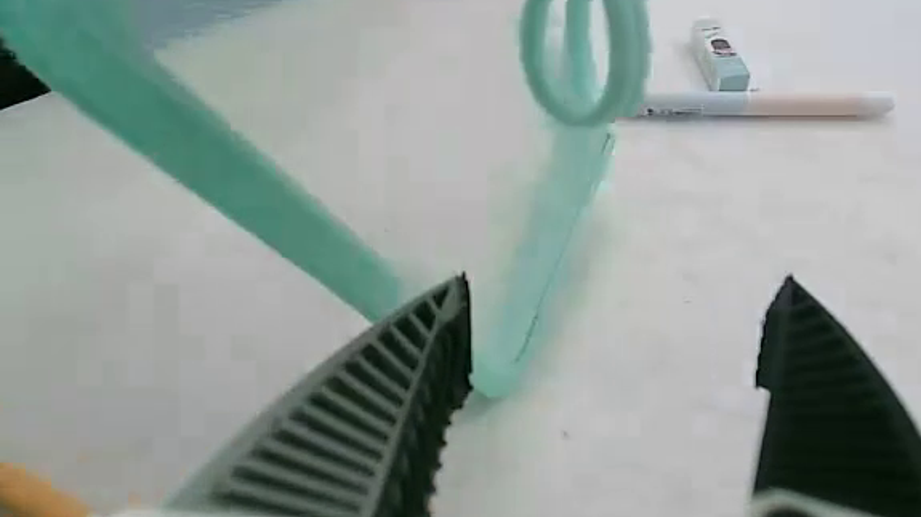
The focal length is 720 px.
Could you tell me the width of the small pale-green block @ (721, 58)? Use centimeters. 2.2 centimeters
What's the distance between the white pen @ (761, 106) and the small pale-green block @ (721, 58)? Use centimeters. 3.8 centimeters
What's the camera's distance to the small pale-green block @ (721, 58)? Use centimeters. 39.6 centimeters
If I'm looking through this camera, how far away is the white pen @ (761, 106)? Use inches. 14.7 inches
